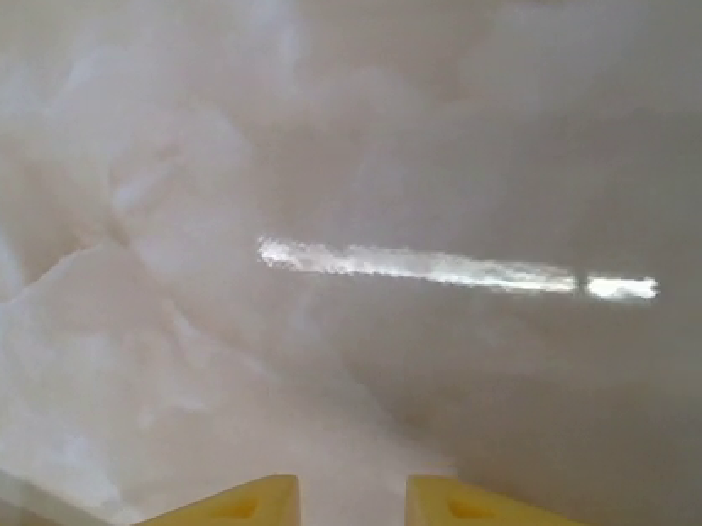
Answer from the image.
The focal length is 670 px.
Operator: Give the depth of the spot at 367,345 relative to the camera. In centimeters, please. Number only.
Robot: 10.4
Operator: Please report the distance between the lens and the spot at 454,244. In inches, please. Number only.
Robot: 3.8
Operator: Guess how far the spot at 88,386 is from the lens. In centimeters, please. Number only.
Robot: 13.3
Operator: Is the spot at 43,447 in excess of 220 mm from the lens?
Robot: No
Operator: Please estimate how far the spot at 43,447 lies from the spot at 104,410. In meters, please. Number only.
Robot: 0.021
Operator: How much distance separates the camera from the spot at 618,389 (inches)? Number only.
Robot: 3.5
